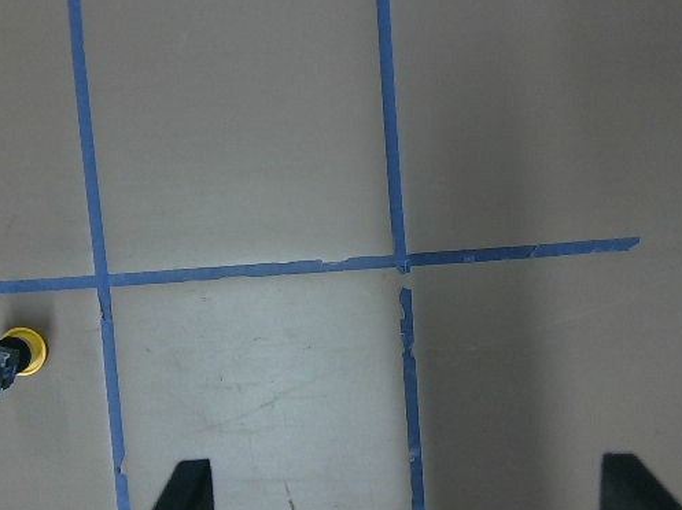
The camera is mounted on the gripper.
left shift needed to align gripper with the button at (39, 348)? yes
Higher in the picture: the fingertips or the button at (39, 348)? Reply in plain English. In the picture, the button at (39, 348) appears higher than the fingertips.
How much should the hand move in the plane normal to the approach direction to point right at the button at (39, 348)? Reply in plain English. To center the button at (39, 348) on the tool axis, the gripper moves 27 cm to the left and 7 cm down.
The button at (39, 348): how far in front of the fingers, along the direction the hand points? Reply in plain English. The forward offset of the button at (39, 348) from the gripper's fingertips along the tool axis is 34 cm.
